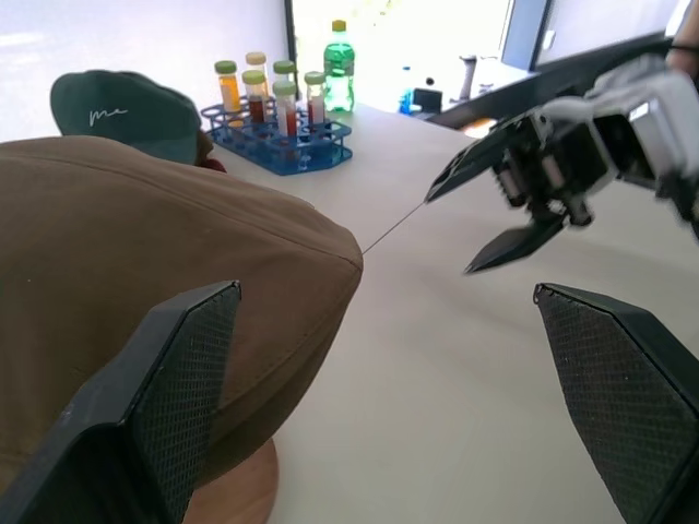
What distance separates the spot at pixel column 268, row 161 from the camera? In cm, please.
67.9 cm
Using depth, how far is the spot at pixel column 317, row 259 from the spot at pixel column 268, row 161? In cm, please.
55.9 cm
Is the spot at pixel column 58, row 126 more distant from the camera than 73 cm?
no
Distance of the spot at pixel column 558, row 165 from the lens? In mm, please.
268 mm
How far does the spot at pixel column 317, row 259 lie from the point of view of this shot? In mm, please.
157 mm
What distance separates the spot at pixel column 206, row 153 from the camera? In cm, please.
65.3 cm
